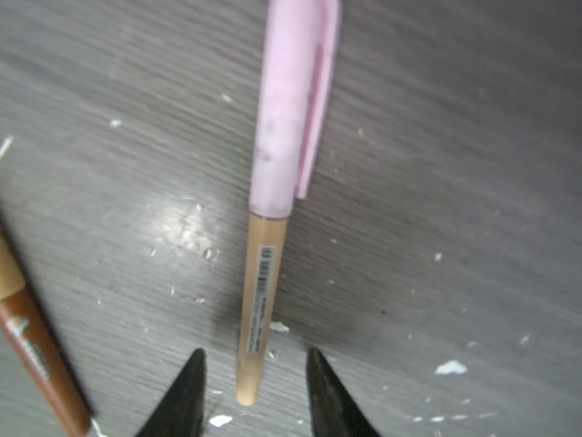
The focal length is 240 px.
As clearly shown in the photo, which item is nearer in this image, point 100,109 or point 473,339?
point 100,109

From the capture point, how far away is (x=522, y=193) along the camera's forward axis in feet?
0.277

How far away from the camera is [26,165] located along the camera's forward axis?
7.3 cm

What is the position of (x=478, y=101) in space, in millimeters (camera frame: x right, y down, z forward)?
(52, -30, 75)

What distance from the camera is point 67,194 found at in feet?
0.253

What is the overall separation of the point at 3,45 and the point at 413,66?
0.118 metres

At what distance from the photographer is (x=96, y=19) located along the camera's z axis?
0.063 m

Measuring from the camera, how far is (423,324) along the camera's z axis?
99 millimetres

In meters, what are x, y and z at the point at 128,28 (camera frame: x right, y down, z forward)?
(-0.046, -0.050, 0.064)

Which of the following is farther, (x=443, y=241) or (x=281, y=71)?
(x=443, y=241)

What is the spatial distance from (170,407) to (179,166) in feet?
0.211

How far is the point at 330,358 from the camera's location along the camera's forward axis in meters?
0.104

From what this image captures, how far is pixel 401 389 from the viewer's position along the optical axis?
11.0cm

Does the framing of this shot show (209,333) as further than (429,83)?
Yes

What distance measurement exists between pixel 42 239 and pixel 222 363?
8.5cm

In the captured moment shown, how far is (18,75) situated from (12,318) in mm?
81

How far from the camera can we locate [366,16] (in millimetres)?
67
